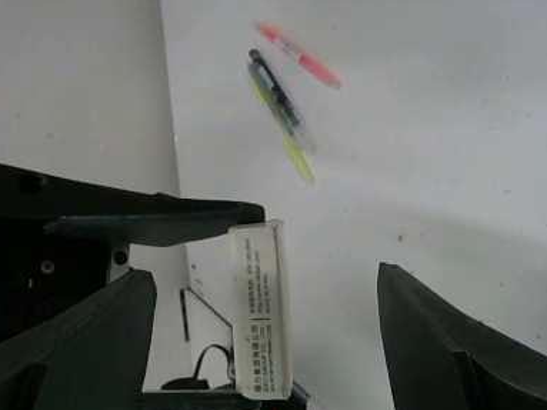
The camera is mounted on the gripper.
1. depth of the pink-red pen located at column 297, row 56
0.50 metres
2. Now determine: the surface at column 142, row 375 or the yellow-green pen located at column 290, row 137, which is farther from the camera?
the yellow-green pen located at column 290, row 137
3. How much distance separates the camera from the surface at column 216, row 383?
0.86 metres
